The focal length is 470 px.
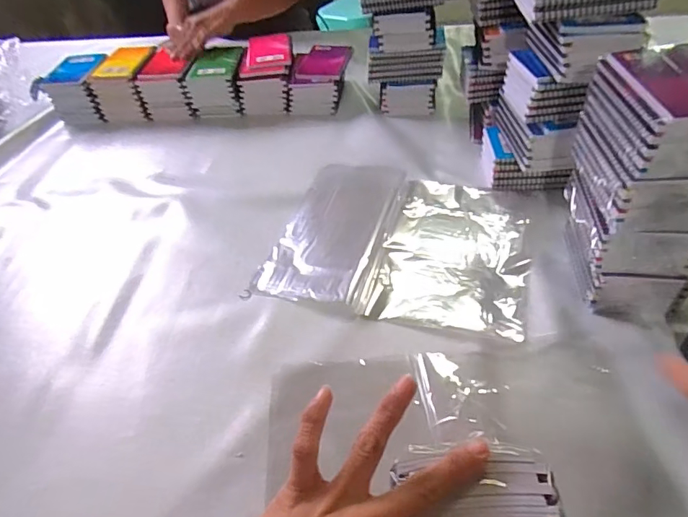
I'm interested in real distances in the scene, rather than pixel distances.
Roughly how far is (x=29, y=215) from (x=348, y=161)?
0.481 m

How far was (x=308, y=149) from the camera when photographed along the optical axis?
30.78 inches

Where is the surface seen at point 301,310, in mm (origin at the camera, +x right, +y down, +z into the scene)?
(-49, 60, 539)

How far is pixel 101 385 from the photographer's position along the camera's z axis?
484mm

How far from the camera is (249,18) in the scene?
0.914 metres

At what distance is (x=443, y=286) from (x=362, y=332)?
11.5 centimetres

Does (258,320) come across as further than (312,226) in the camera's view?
No

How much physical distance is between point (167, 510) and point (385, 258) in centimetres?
34.6

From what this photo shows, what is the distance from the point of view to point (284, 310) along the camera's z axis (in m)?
0.542

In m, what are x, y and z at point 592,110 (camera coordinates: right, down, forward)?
(0.244, -0.146, 0.457)

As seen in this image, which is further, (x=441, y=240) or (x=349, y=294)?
(x=441, y=240)

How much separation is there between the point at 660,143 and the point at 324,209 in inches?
15.79

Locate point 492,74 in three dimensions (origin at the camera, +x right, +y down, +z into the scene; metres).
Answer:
(0.218, -0.270, 0.685)

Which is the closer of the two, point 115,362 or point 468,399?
point 468,399

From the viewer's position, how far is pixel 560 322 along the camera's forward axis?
493 mm

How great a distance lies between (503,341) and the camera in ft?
1.593

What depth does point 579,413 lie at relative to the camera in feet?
1.386

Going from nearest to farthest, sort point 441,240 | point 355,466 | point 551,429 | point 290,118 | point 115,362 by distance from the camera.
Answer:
point 355,466 < point 551,429 < point 115,362 < point 441,240 < point 290,118

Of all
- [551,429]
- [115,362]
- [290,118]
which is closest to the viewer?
[551,429]

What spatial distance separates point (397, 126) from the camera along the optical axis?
807 mm

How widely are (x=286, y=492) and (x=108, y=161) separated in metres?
0.732

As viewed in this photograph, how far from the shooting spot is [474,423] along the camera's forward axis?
42.4cm

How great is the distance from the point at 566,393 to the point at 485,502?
0.711ft
